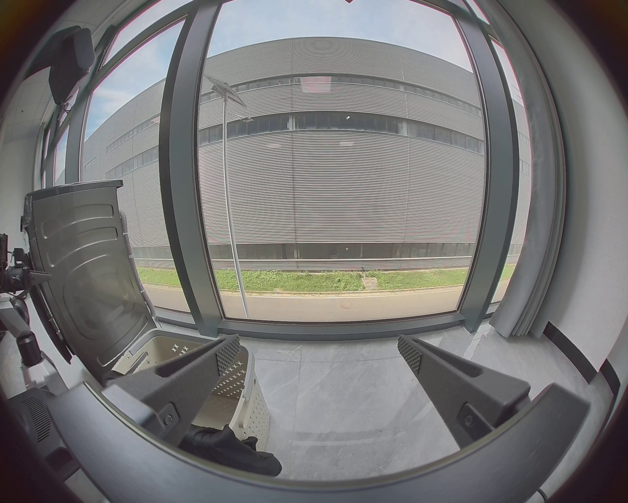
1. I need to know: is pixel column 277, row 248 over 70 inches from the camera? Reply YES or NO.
NO.
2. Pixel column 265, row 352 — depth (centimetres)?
72.9 centimetres, roughly.
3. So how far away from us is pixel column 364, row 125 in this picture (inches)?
Roughly 22.0 inches from the viewpoint.
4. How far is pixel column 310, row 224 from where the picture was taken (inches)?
Depth: 27.6 inches.
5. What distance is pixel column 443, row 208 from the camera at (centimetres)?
I'd say 66.3 centimetres.
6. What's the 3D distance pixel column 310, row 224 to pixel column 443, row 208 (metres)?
0.619 metres or so.
